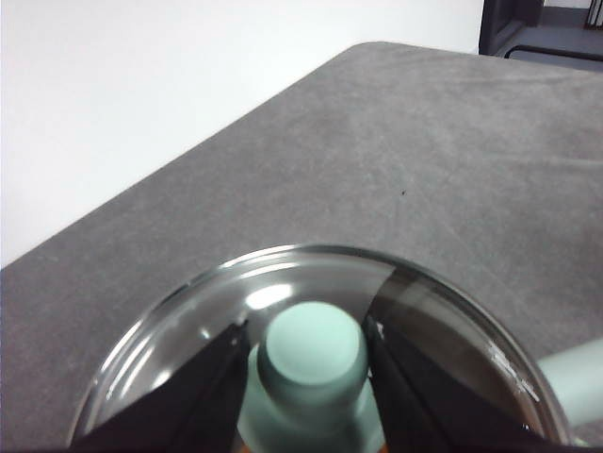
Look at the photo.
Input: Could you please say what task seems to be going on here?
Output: Handling a lid, perhaps lifting or placing it
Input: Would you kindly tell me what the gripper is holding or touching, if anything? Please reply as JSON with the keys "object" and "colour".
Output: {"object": "lid knob", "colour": "mint green"}
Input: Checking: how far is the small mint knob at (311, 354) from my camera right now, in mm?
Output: 115
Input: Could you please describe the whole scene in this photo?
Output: A shiny, round lid with a mint-green knob is in the foreground, with dark gripper fingers on either side of the knob. Behind it is a dark grey surface with a white area beyond it at the upper left. Part of a pale mint-green object shows at the right edge.
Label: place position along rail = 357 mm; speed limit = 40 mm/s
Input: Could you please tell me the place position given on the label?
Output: 357 mm
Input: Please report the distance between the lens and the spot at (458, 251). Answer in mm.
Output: 388
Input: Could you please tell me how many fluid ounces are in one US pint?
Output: 16 US fluid ounces
